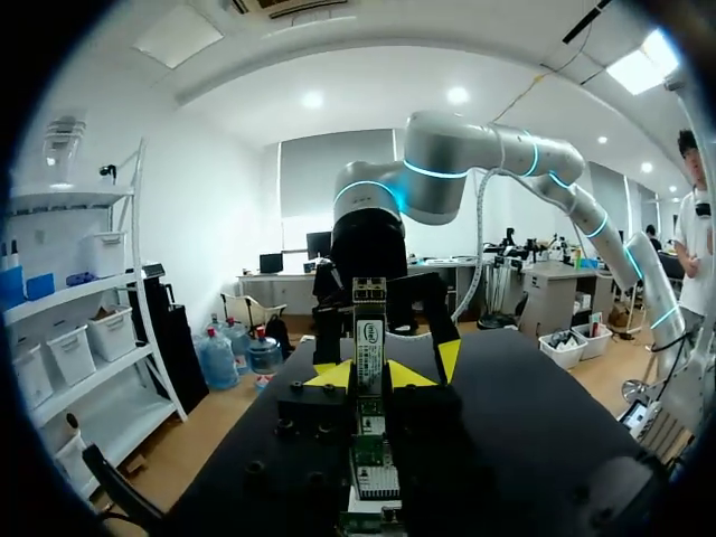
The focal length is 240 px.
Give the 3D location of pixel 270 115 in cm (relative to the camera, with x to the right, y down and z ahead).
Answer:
(-112.6, -179.5, 206.3)

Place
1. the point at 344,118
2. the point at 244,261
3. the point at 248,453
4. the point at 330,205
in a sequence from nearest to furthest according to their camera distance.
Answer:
the point at 248,453, the point at 344,118, the point at 244,261, the point at 330,205

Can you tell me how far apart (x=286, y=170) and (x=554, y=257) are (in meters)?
3.802

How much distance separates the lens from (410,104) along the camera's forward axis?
2101mm

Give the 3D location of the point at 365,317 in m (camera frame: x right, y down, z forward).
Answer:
(-0.002, 0.020, 0.110)

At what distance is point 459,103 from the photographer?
1959 mm

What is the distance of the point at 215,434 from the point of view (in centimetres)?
93.0

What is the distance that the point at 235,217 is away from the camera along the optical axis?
2481 millimetres

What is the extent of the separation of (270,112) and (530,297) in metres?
3.221

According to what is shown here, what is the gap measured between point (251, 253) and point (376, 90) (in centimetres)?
248.9

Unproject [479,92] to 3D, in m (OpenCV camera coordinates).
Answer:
(1.110, -1.829, 1.651)

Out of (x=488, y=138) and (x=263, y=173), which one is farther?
(x=263, y=173)

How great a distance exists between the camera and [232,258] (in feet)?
8.015

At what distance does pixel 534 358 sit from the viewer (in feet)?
1.506

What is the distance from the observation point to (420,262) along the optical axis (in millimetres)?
2657

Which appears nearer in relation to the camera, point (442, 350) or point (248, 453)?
point (442, 350)

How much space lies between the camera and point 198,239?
1.859m

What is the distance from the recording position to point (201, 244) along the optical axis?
75.36 inches

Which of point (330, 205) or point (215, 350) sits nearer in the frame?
point (215, 350)

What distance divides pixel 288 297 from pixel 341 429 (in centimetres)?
339.1

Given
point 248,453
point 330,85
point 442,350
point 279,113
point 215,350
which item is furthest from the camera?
point 279,113

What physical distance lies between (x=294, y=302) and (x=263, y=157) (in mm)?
2256

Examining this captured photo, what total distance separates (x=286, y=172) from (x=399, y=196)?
3.211 metres
